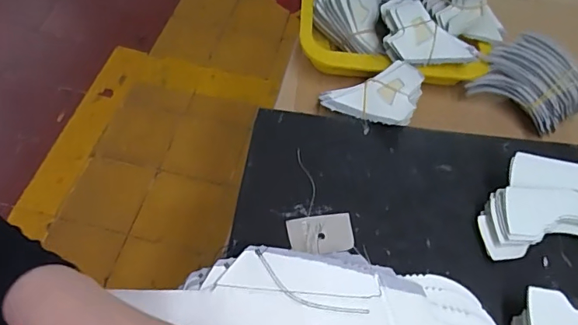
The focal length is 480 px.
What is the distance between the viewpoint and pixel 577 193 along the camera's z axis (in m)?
0.387

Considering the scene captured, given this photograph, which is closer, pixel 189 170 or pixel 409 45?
pixel 409 45

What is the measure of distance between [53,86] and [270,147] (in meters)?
1.129

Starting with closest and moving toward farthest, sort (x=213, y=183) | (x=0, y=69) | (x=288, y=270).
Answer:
1. (x=288, y=270)
2. (x=213, y=183)
3. (x=0, y=69)

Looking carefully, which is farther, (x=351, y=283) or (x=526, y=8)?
(x=526, y=8)

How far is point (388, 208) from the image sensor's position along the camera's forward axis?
405 mm

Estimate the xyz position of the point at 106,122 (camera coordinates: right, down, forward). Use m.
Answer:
(-0.504, -0.111, 1.295)

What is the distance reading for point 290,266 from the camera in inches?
13.46

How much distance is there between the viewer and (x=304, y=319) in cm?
32.8

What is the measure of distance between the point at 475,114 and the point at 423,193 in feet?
0.443

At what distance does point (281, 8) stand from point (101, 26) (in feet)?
2.901

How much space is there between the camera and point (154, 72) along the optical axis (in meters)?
1.372

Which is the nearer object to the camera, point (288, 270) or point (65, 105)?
point (288, 270)

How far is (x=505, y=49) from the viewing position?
464 mm

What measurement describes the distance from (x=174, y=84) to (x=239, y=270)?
1108 millimetres

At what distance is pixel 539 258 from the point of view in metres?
0.386

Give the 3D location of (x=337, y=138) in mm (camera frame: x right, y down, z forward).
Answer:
(44, -22, 434)

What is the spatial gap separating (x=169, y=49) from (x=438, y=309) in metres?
1.256

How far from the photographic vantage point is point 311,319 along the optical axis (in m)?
0.329

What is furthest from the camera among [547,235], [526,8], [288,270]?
[526,8]

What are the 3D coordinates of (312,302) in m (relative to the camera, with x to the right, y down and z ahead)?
(0.016, 0.096, 0.335)

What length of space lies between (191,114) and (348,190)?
0.975 m

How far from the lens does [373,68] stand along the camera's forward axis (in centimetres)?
46.8
